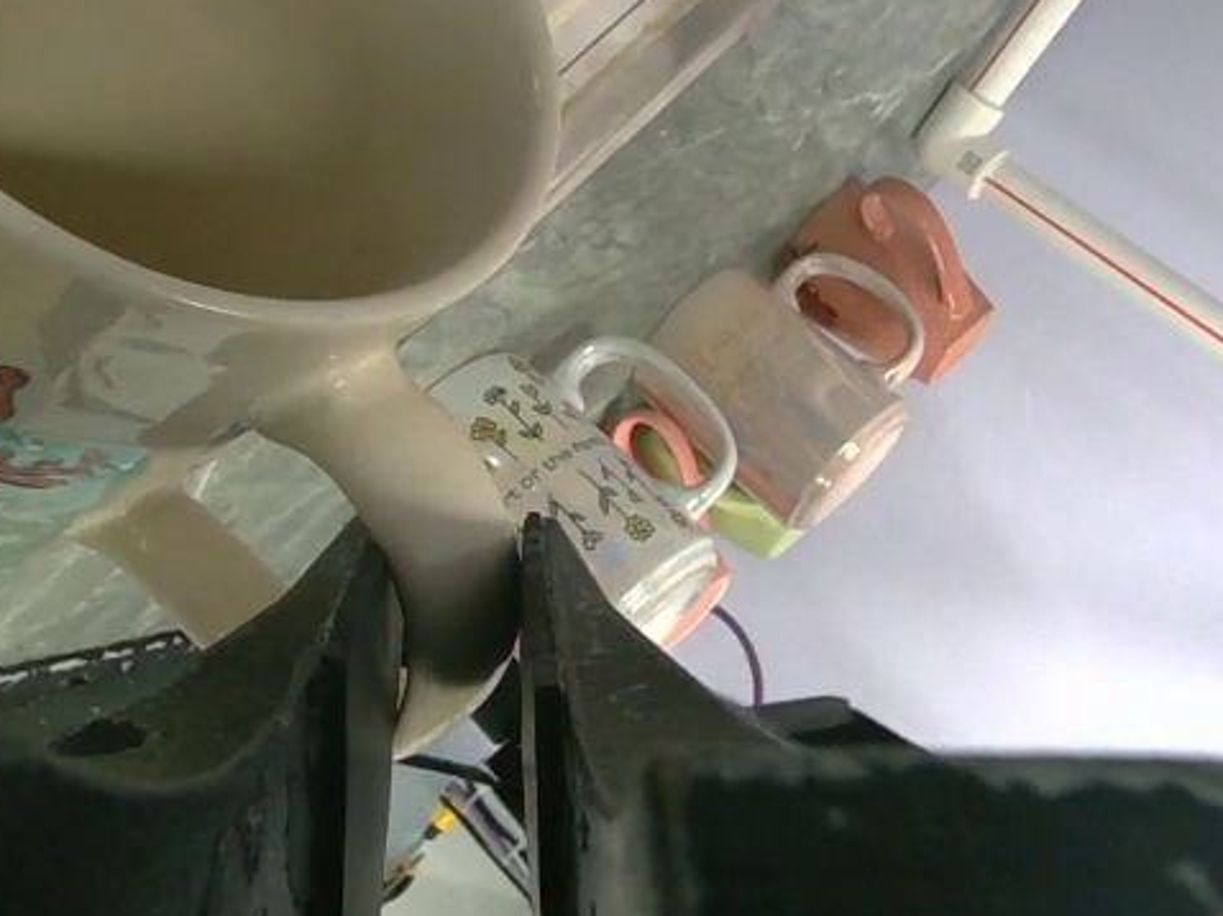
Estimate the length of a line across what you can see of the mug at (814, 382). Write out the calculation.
True span ≈ 12.2 cm
Edges: (709, 276), (884, 452)
Span in pixels = √((884 - 709)² + (452 - 276)²) = 248 px
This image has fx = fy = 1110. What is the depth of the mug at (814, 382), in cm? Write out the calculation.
Depth = focal length · true span / span in pixels = 1110 · 12.2 / 248 = 54.6 cm
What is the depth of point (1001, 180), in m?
0.611
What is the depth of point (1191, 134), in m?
0.718
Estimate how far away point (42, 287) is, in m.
0.100
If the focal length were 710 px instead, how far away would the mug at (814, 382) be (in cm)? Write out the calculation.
Depth = focal length · true span / span in pixels = 710 · 12.2 / 248 = 34.9 cm
